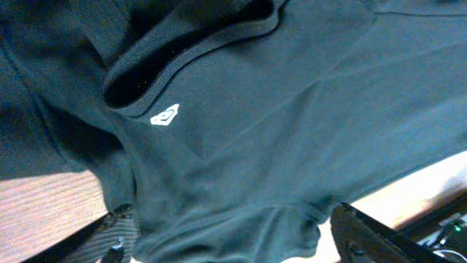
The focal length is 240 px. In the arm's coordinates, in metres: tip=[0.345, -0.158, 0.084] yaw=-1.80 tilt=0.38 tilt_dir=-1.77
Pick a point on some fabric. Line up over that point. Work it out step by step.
Fabric: at (244, 110)
Where the gripper would land: (190, 131)
Error right in the picture ≈ 0.041 m
Error up in the picture ≈ 0.010 m
Picture right, in the arm's axes = (cos(yaw), sin(yaw)) = (cos(-1.80), sin(-1.80)) = (-0.227, -0.974)
Picture up, in the arm's axes = (-sin(yaw), cos(yaw)) = (0.974, -0.227)
Move = error right · picture right + error up · picture up = 0.041 · (-0.227, -0.974) + 0.010 · (0.974, -0.227) = (0.000, -0.042) m
New position = tip + move = (0.345, -0.158) + (0.000, -0.042) = (0.345, -0.200) m
Length of the move = √(0.000² + (-0.042)²) = 0.042 m
Lined up to begin with (within 0.02 m)? 0.042 ≥ 0.02, so no
